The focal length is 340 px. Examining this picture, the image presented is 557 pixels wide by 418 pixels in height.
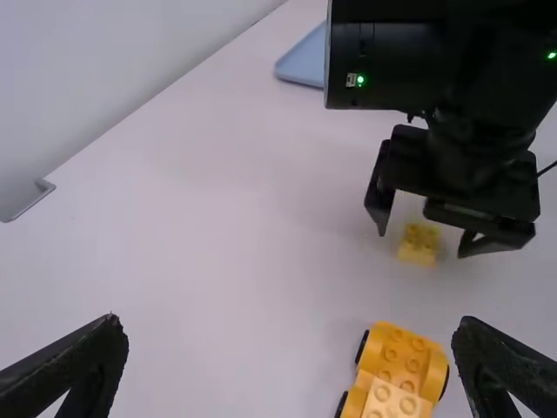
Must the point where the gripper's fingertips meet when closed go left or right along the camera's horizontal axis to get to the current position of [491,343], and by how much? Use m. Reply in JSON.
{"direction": "right", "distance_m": 0.047}

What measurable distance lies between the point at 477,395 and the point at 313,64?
1.852 ft

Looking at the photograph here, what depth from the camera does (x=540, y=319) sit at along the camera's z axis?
10.94 inches

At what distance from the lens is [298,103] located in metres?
0.500

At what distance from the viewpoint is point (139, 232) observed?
355mm

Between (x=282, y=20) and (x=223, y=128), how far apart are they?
1.263ft

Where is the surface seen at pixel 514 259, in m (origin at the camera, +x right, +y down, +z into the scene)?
(0.214, 0.045, 0.315)

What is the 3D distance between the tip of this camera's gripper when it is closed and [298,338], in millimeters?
194

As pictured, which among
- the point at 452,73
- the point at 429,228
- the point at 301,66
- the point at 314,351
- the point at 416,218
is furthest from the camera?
the point at 301,66

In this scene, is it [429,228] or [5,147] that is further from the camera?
[5,147]

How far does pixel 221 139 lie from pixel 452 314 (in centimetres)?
33.6

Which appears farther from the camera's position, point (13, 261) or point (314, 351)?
point (13, 261)

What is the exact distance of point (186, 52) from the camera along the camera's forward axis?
60.5 centimetres

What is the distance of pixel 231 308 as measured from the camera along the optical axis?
0.296m

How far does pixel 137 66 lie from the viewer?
20.64 inches

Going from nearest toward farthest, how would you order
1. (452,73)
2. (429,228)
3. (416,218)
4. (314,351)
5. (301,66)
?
(452,73) < (314,351) < (429,228) < (416,218) < (301,66)

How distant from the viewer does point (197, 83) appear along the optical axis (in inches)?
21.74

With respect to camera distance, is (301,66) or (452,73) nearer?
(452,73)

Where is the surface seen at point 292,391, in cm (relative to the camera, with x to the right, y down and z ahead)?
(0.5, 13.3, 25.1)

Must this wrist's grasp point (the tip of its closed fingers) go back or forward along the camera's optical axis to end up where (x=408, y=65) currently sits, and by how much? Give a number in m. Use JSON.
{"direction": "forward", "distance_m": 0.059}

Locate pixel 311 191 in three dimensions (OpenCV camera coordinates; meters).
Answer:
(0.028, -0.024, 0.383)

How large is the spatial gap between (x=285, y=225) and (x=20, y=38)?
14.37 inches

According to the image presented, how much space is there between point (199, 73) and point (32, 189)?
0.308m

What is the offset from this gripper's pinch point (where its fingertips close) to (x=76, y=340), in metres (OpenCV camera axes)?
(-0.047, -0.006, -0.020)

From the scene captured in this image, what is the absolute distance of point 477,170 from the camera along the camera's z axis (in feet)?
0.666

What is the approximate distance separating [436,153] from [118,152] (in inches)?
15.44

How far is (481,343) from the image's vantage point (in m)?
0.082
